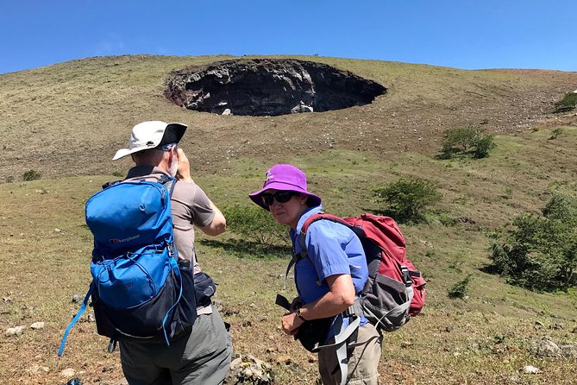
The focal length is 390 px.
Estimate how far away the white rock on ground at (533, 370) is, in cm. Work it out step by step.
Edges: (522, 369), (541, 370)
True size ≈ 18.7 cm
Size in the image = √((541 - 522)² + (370 - 369)²) = 19 px
Depth = focal length · true size / size in the image = 390 · 18.7 / 19 = 383.8 cm
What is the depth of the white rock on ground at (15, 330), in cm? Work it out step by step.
Edges: (4, 333), (25, 328)
True size ≈ 25.3 cm
Size in the image = √((25 - 4)² + (333 - 328)²) = 22 px
Depth = focal length · true size / size in the image = 390 · 25.3 / 22 = 448.5 cm
